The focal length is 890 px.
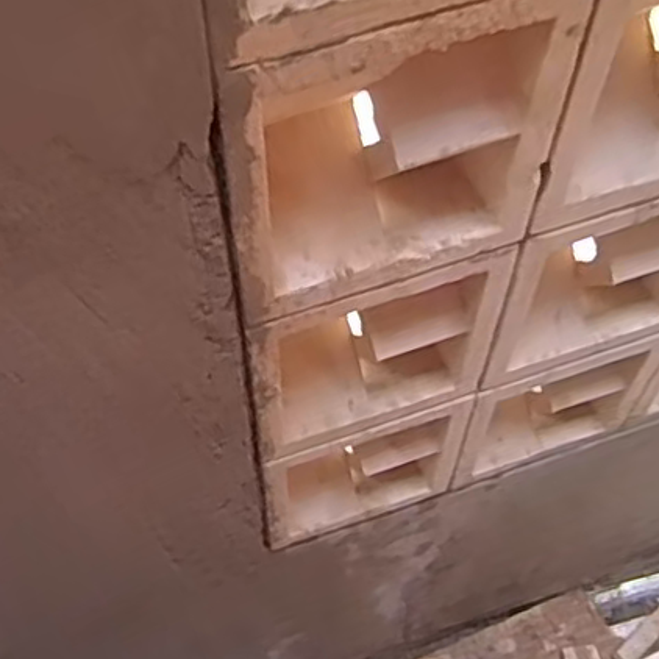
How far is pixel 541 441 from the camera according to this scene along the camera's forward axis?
0.946 metres

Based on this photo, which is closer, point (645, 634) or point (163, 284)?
point (163, 284)

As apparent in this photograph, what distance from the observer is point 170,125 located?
434 millimetres

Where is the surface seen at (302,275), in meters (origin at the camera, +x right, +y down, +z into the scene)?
(-0.018, -0.034, 0.567)

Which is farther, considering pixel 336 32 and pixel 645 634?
pixel 645 634

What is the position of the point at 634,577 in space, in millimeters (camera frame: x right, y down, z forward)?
(495, 403, 1458)

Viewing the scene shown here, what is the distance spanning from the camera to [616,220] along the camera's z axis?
2.147 ft

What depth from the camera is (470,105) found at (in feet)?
1.711

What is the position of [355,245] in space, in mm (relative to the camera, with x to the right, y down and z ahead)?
(16, -53, 575)

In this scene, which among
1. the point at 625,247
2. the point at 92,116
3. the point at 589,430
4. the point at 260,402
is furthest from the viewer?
the point at 589,430

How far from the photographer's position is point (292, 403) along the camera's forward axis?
0.715 metres

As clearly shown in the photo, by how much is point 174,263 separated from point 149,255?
1.8 cm

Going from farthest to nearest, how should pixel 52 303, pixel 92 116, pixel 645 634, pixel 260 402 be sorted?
pixel 645 634 → pixel 260 402 → pixel 52 303 → pixel 92 116

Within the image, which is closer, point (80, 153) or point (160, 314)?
point (80, 153)

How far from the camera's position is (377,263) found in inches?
23.01

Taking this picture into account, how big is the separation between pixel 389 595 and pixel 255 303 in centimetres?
72.3

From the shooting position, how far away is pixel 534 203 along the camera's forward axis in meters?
0.592

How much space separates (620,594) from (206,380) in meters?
1.054

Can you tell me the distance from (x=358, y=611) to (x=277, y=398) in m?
0.609

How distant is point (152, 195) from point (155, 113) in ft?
0.167

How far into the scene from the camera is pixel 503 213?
0.594m

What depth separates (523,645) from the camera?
4.519ft

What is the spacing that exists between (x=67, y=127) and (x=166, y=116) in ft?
0.153
